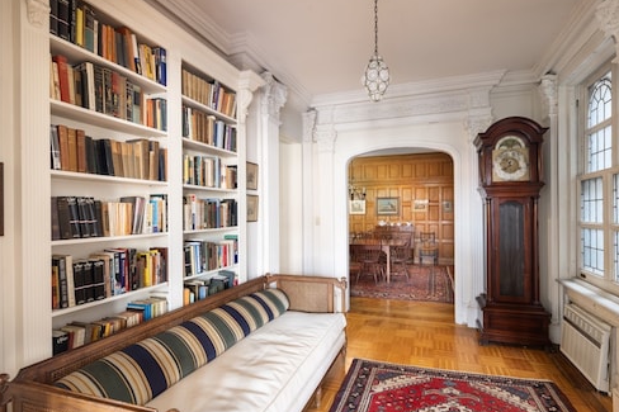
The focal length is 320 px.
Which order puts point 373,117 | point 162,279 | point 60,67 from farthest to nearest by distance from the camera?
point 373,117
point 162,279
point 60,67

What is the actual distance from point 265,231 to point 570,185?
126 inches

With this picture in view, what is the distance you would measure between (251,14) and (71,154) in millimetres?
1833

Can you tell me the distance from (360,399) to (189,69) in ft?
9.56

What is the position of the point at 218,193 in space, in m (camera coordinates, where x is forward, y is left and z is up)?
(3.03, 0.81, 0.11)

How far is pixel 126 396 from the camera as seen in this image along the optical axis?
1551mm

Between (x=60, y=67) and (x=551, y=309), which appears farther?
(x=551, y=309)

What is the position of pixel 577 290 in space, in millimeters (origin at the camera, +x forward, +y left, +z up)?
(2728, -2493, -790)

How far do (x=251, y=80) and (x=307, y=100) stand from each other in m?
1.73

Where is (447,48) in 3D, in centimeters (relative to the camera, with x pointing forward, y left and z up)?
(320, -143, 161)

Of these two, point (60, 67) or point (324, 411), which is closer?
point (60, 67)

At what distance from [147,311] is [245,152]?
1600 mm

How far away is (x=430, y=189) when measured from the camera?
871 centimetres

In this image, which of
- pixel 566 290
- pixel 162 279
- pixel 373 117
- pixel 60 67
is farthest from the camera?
pixel 373 117

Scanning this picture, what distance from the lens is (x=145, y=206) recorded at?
214 cm

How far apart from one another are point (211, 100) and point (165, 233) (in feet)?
3.93

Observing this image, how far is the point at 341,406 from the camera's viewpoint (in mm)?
2311

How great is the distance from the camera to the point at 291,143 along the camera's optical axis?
4917mm

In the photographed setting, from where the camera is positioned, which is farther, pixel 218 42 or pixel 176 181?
pixel 218 42

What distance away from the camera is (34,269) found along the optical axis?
59.2 inches

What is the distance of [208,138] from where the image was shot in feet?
8.98

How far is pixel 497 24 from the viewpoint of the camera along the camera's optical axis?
2771 millimetres

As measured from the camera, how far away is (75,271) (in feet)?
5.71
